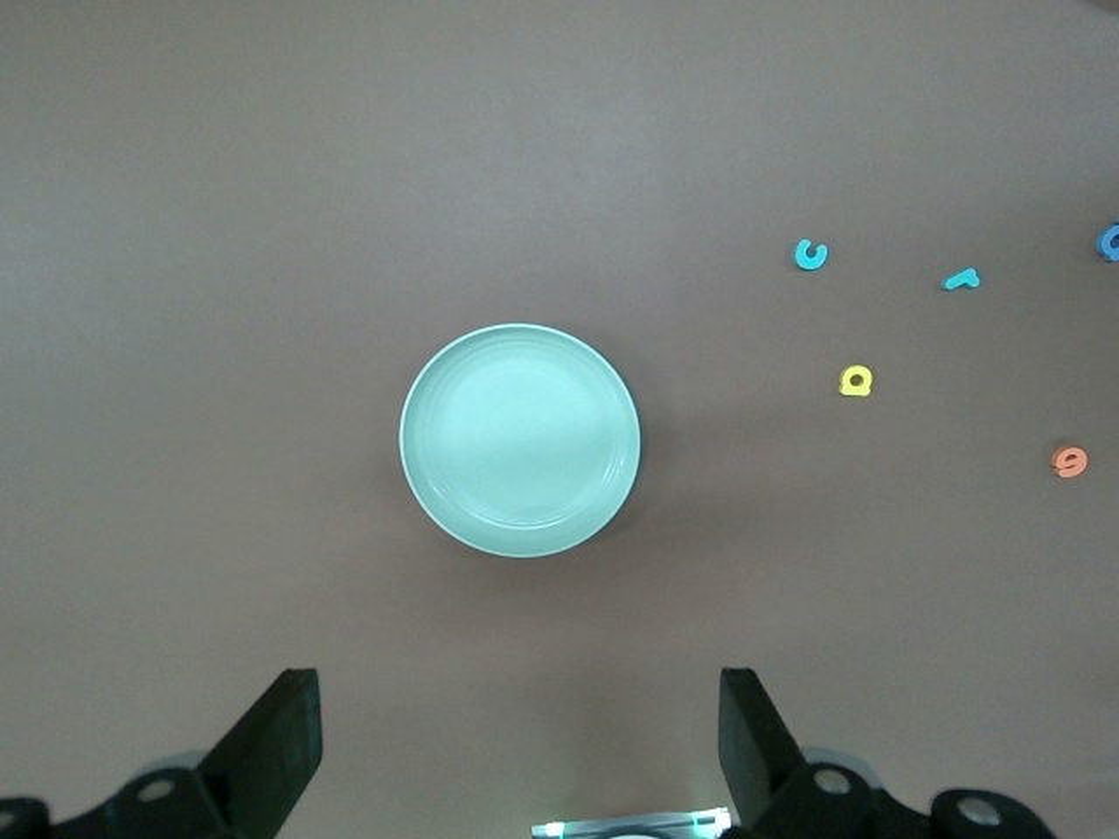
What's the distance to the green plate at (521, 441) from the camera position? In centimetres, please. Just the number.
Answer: 57.8
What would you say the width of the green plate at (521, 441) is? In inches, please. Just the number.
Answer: 7.8
